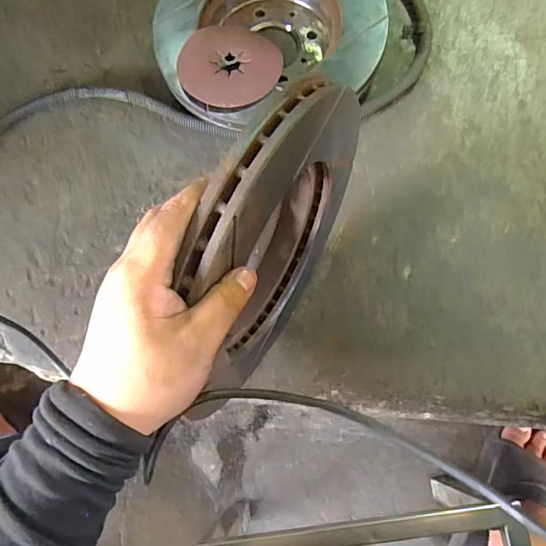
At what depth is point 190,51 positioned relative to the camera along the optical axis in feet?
1.676

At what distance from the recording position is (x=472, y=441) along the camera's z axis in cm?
65.9

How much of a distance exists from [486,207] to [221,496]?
1.632 feet

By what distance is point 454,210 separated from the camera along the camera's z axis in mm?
509

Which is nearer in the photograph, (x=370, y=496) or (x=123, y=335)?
(x=123, y=335)

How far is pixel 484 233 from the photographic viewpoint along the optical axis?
498 millimetres

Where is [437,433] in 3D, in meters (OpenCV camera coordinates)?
(0.228, 0.222, 0.672)

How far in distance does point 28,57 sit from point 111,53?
3.91 inches

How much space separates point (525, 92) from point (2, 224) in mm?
594

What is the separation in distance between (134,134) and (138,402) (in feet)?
1.329

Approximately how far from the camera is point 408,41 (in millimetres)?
564

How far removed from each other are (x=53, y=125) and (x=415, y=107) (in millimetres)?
411

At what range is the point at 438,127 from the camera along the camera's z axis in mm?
535

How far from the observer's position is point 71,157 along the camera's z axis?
1.790ft

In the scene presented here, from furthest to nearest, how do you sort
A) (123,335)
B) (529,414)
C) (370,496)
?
1. (370,496)
2. (529,414)
3. (123,335)

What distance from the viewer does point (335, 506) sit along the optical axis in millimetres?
646

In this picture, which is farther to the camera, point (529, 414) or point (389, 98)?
point (389, 98)

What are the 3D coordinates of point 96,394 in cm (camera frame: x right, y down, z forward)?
(-8.0, 5.5, 22.0)

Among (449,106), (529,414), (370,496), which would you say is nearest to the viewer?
(529,414)

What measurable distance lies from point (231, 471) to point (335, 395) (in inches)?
10.71

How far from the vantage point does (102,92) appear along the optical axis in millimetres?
555

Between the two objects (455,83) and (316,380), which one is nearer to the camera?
(316,380)

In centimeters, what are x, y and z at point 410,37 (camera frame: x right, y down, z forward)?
(16.0, -27.6, 56.7)
